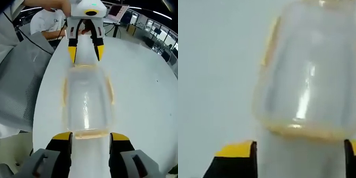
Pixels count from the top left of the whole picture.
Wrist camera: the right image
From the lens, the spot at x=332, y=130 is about 19.9 centimeters away.
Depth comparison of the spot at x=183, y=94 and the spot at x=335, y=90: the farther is the spot at x=183, y=94.
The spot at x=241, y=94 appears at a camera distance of 23.8 centimeters.
